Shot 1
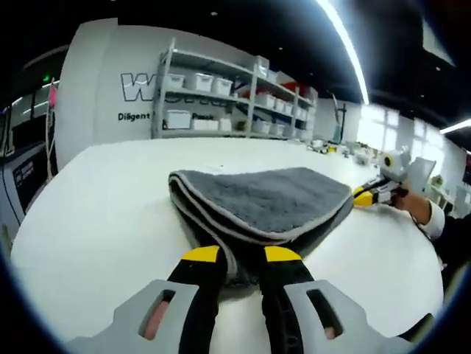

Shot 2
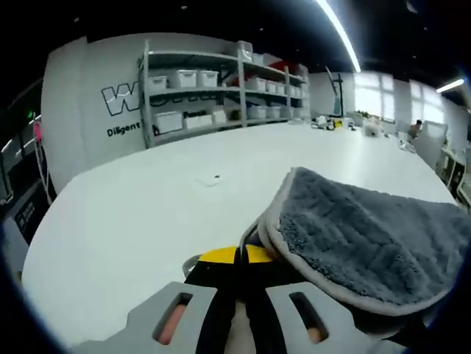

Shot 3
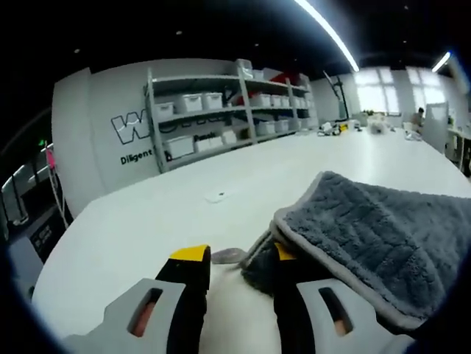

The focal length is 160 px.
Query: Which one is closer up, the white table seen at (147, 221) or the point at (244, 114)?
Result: The white table seen at (147, 221)
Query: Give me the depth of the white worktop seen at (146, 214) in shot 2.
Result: 0.20 m
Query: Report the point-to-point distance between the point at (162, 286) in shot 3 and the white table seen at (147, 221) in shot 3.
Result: 0.24 m
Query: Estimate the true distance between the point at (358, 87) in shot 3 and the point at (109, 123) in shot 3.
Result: 7.05 m
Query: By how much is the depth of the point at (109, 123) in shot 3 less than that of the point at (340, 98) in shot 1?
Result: 3.05 m
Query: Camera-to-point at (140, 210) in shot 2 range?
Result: 0.21 m
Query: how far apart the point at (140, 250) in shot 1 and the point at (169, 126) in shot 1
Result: 2.22 m
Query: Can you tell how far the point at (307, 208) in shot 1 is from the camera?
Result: 0.18 m
